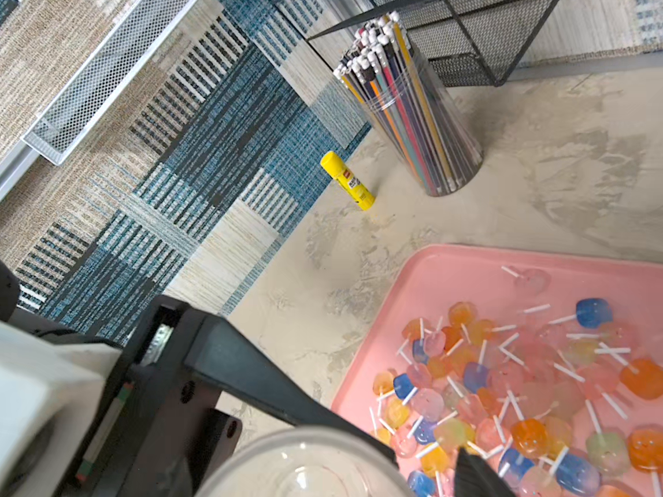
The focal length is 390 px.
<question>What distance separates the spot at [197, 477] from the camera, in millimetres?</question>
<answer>85 mm</answer>
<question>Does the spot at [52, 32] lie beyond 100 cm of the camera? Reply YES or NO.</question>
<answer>NO</answer>
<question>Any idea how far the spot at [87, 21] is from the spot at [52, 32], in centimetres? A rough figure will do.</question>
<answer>5 cm</answer>
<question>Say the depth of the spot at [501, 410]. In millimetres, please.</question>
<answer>291 mm</answer>
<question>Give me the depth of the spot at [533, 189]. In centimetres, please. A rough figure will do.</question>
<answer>40 cm</answer>
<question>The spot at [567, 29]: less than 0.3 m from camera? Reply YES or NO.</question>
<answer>NO</answer>
